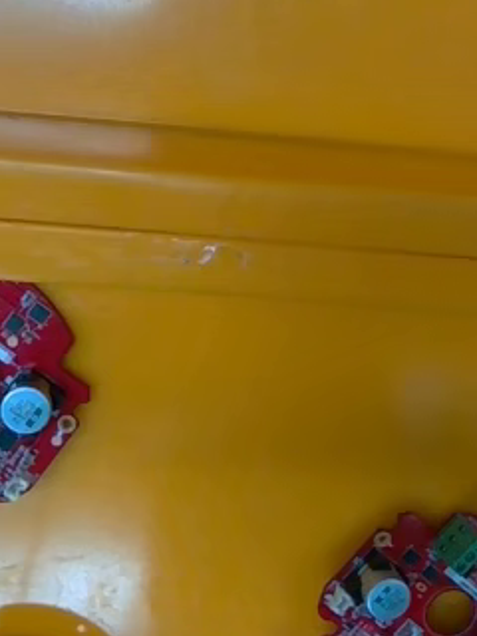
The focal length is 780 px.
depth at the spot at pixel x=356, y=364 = 27.1 centimeters
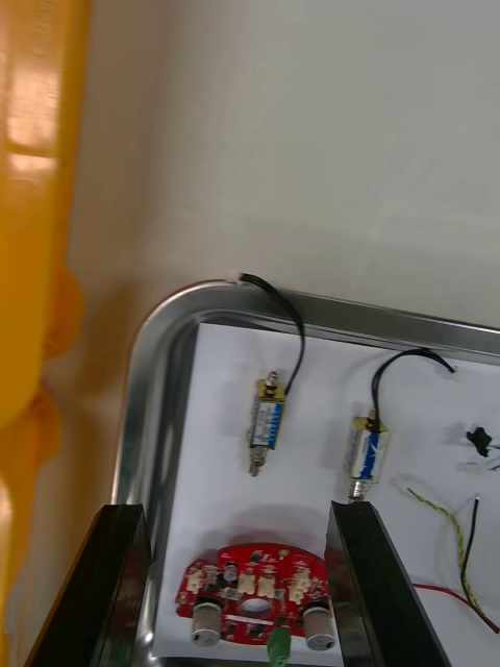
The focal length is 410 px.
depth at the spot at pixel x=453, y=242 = 19.6 centimeters
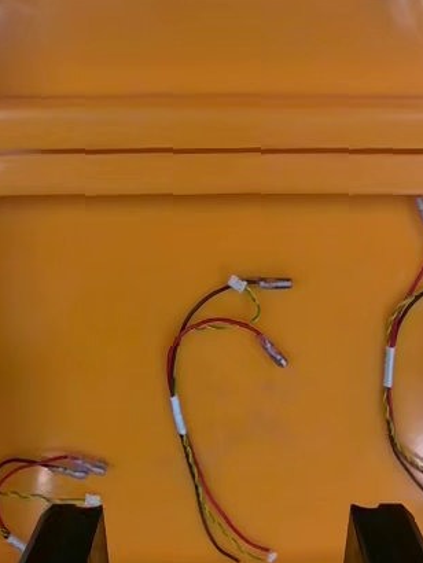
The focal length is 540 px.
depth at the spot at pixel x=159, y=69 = 24.6 centimeters
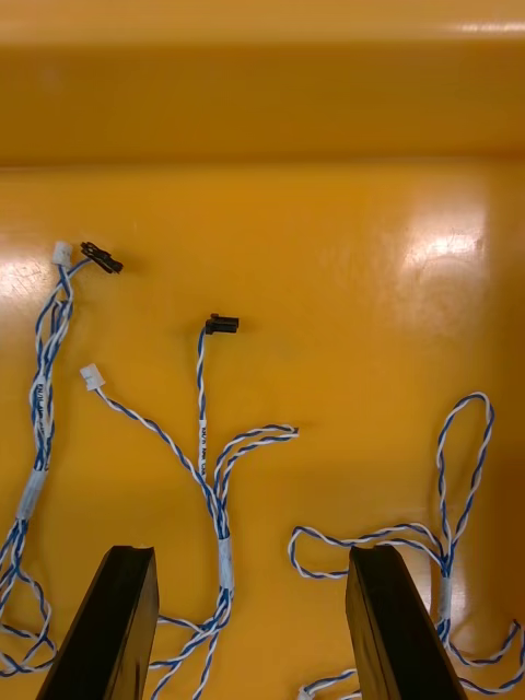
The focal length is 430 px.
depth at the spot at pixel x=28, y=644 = 17.0 centimeters
